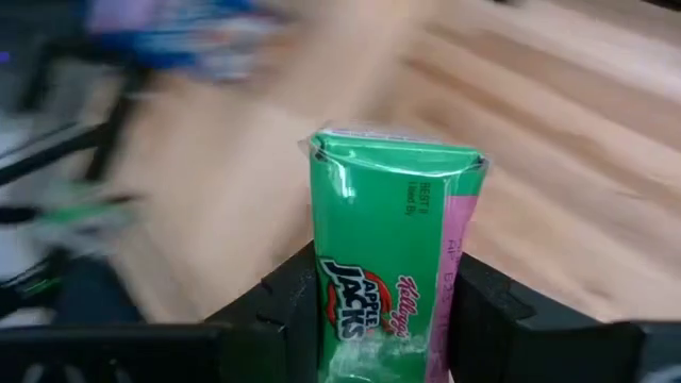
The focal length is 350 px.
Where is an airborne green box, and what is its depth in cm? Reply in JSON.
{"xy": [393, 245], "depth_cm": 7.3}
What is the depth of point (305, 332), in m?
0.073
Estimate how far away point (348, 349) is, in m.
0.079
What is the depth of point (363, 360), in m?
0.079
